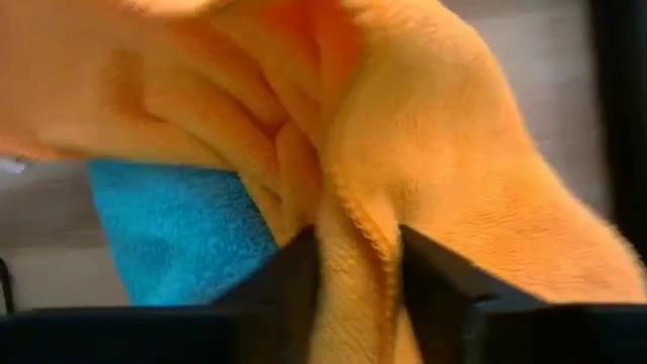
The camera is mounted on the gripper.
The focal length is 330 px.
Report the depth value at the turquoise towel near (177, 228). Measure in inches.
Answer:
It's roughly 4.7 inches from the lens.
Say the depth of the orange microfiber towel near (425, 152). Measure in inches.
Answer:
4.2 inches from the camera.
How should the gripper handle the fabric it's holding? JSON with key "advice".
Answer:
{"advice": "Keep a firm pinch on the bunched fold and lift slowly so that it doesn't slip or drag other things along."}
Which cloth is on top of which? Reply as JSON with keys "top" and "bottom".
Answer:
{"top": "orange cloth", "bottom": "blue cloth"}
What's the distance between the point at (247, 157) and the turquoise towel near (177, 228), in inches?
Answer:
Looks like 1.4 inches.
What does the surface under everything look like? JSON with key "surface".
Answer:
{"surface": "flat, greyish, a bit like wood"}
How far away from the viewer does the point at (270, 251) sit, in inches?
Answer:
That's 4.6 inches.
